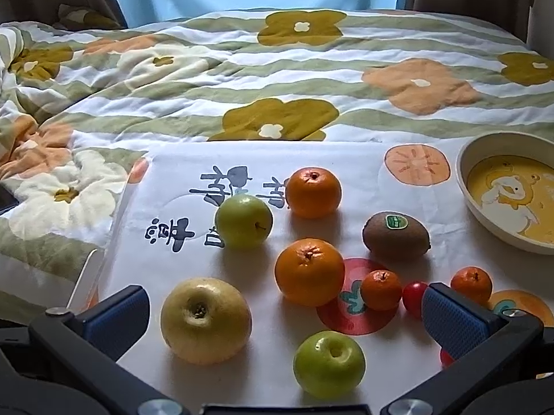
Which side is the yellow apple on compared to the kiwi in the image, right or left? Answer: left
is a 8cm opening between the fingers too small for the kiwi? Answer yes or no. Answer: No.
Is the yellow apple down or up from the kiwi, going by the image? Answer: down
